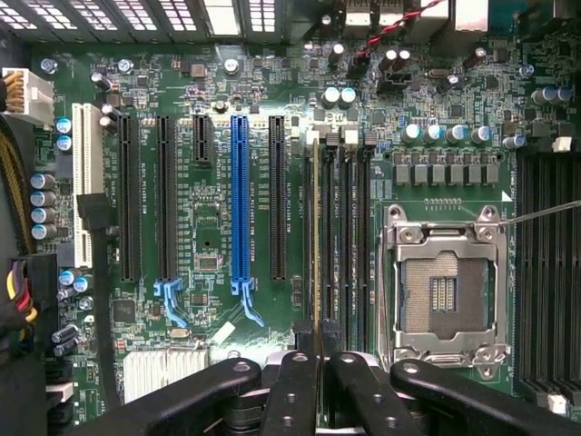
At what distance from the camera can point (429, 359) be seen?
203mm

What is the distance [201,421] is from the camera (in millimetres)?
87

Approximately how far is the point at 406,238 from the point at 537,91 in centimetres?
11.5

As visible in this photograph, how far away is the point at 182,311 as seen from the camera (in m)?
0.202

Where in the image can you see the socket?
(443,291)

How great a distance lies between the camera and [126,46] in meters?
0.197

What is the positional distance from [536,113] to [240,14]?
0.580 feet

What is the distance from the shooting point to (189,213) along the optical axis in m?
0.201

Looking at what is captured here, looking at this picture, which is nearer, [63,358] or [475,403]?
[475,403]

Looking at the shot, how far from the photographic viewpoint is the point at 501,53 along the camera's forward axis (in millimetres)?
205

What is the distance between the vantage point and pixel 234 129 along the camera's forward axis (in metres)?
0.191

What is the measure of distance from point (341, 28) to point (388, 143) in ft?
0.221

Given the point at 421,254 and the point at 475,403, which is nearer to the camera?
the point at 475,403

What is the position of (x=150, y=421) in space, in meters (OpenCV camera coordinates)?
(-0.029, 0.042, 0.075)

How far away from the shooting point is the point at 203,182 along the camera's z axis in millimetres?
201

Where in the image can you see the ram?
(315, 245)

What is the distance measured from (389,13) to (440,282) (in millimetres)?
150

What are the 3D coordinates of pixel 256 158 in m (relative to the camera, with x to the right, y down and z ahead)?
(-0.019, -0.036, 0.201)

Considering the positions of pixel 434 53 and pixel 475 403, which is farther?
pixel 434 53
